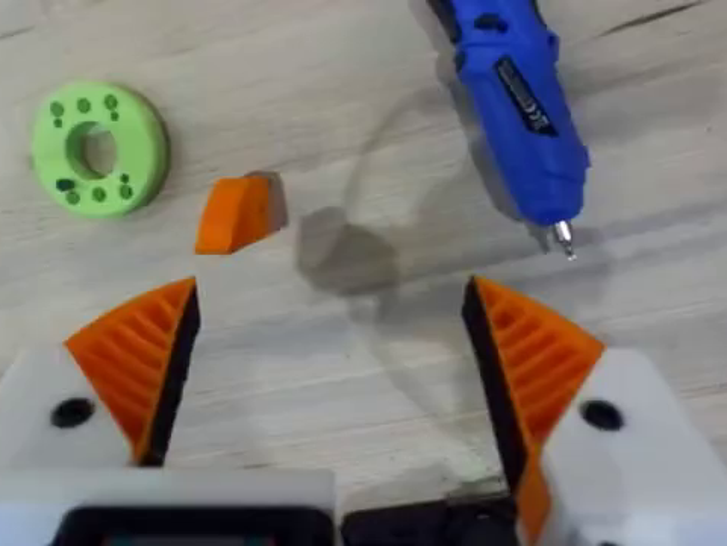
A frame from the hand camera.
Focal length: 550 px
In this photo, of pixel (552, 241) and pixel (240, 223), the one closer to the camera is pixel (240, 223).
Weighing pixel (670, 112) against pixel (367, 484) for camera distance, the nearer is pixel (670, 112).
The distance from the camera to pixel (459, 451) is 385 millimetres.
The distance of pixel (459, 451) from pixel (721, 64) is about 283 millimetres.
